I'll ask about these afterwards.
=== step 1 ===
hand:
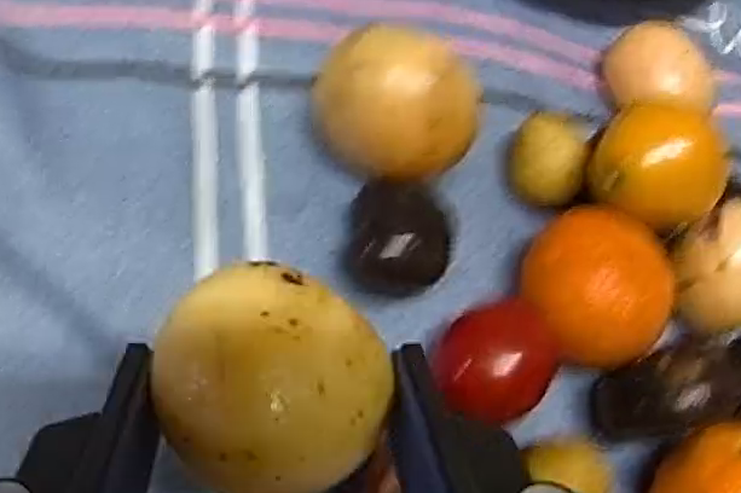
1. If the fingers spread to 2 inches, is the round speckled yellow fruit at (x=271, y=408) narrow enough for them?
Yes.
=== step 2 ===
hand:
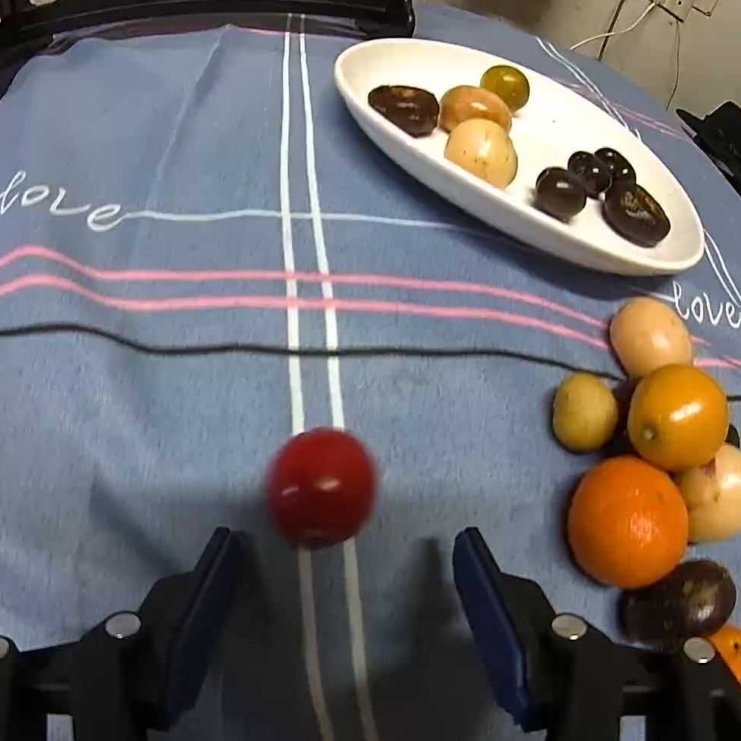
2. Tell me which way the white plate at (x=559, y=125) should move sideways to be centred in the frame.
Left.
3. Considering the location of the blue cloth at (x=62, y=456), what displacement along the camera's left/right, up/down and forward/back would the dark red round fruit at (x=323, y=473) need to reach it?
Left: 3.2 inches; up: 0.1 inches; forward: 0.4 inches.
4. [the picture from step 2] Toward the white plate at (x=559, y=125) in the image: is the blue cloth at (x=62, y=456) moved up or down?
Up.
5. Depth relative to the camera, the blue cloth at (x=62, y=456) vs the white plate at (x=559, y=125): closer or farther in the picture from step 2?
Closer.
